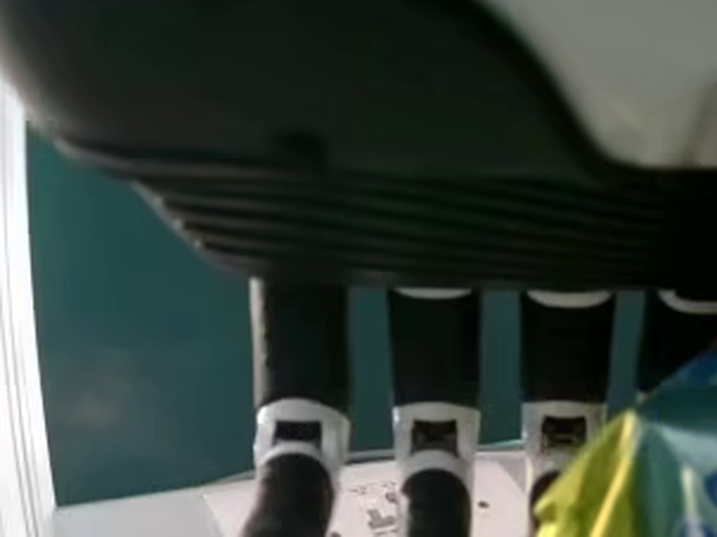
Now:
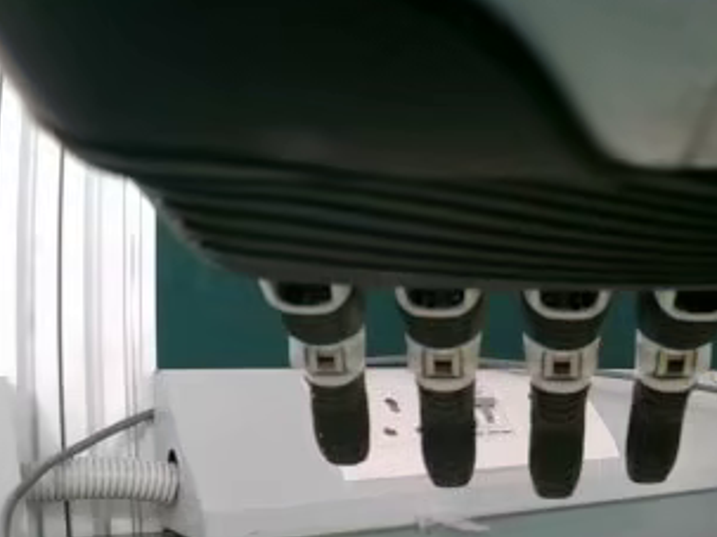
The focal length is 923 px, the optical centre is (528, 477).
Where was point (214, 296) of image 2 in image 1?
[106, 423]
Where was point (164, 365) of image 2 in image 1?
[63, 502]
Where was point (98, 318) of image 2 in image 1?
out of view
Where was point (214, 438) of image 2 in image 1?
out of view
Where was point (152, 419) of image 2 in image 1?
out of view
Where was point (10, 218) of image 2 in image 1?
out of view
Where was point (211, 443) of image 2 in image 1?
out of view
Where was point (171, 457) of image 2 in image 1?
out of view
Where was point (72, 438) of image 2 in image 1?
out of view
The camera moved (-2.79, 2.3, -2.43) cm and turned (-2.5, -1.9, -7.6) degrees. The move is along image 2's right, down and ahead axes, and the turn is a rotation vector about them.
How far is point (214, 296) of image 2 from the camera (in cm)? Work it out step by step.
Same point in image 1: (106, 423)
Lens distortion: too large to triangulate
Depth by eye ≈ 49.2 cm
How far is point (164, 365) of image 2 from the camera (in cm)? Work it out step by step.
Same point in image 1: (63, 502)
Lens distortion: too large to triangulate
Depth by eye ≈ 48.0 cm
